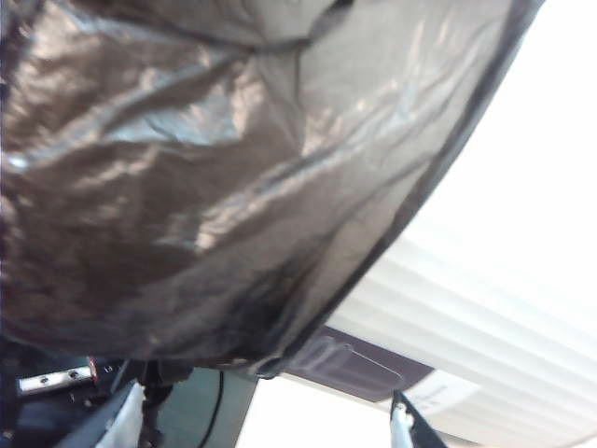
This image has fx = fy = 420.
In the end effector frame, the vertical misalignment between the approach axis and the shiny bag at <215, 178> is 1.6 in up.
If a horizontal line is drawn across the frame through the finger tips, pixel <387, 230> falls above it.
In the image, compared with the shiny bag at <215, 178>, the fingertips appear lower.
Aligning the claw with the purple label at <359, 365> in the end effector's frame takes 1.2 in to the right and 2.2 in down.
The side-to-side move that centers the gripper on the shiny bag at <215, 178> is 0.4 in to the left.
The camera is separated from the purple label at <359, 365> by 6.7 in.
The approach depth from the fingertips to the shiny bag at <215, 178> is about 0.9 in.
